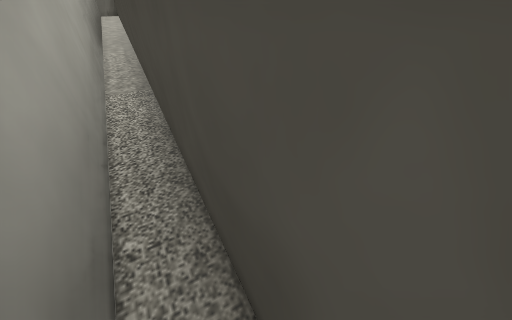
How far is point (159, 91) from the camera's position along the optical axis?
0.934 m

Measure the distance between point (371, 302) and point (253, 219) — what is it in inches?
6.61

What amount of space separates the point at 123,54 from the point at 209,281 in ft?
6.861

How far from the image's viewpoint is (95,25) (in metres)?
2.050

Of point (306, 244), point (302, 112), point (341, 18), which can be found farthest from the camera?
point (306, 244)

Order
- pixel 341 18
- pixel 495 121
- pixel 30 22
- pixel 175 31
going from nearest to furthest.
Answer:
pixel 495 121, pixel 341 18, pixel 175 31, pixel 30 22

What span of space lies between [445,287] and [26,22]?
30.20 inches

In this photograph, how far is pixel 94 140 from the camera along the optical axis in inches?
28.03

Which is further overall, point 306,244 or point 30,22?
point 30,22

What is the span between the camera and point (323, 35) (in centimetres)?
10.2

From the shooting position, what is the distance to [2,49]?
0.344 m

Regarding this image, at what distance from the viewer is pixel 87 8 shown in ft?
5.984

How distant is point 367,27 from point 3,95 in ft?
1.504

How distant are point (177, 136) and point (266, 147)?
2.273 feet

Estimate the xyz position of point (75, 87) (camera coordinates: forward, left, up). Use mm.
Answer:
(690, 567, 228)

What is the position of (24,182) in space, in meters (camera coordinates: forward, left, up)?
(0.293, 0.309, -0.030)

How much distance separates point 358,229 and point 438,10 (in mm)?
98

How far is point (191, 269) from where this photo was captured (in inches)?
20.27

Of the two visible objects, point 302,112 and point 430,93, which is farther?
point 302,112

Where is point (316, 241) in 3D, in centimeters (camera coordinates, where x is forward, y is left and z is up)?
(16.0, -4.4, -5.9)

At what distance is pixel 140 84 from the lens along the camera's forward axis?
54.19 inches

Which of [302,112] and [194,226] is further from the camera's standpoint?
[194,226]

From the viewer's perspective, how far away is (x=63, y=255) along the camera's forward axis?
0.329 metres
